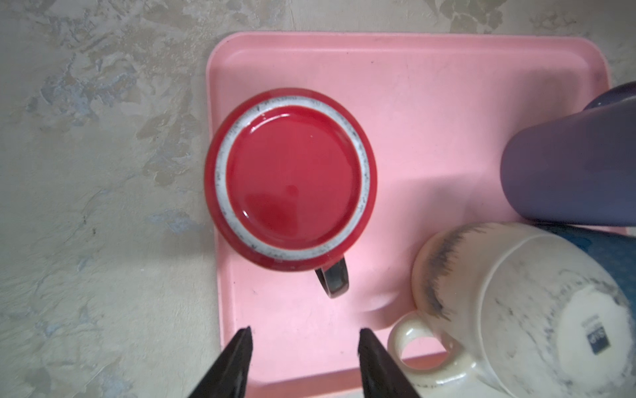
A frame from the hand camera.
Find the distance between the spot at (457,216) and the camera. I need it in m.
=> Roughly 0.203 m
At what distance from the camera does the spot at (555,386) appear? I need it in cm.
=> Roughly 11.0 cm
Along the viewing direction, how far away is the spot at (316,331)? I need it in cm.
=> Roughly 18.2 cm
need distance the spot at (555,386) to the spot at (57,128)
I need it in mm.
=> Roughly 345 mm
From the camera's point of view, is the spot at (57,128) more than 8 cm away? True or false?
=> True
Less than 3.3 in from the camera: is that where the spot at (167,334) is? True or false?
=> False
